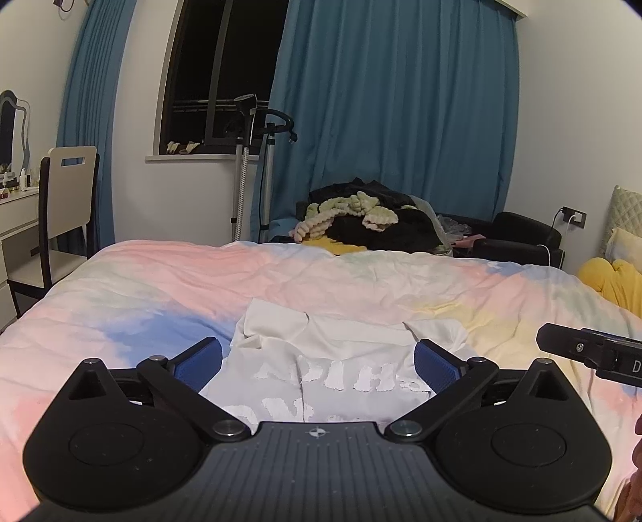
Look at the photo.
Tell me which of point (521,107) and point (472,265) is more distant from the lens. point (521,107)
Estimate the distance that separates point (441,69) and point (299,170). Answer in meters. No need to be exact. 1.1m
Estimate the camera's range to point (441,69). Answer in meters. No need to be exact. 1.4m
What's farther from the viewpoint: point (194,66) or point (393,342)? point (194,66)
